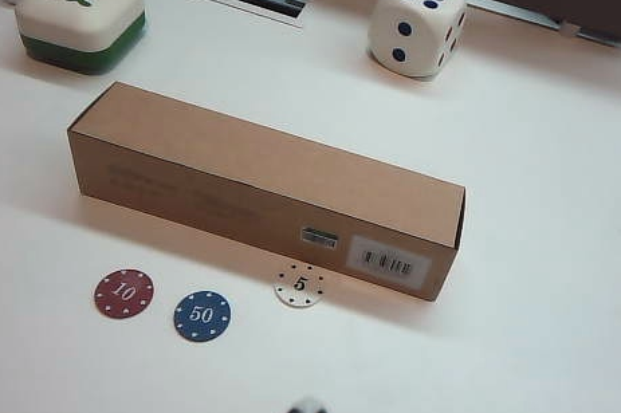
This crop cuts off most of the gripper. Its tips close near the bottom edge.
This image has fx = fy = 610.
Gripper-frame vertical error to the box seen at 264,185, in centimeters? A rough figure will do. down 15
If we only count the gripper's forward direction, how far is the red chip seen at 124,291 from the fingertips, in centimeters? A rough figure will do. 26
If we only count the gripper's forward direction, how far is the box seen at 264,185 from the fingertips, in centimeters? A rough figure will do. 30
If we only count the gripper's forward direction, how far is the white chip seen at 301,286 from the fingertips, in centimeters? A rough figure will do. 28
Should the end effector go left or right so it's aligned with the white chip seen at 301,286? left
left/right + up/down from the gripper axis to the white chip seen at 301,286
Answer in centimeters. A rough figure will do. left 4 and down 23
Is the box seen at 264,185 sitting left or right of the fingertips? left
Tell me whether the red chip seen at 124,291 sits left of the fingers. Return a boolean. True
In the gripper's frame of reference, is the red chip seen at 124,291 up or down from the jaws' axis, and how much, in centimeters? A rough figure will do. down 22
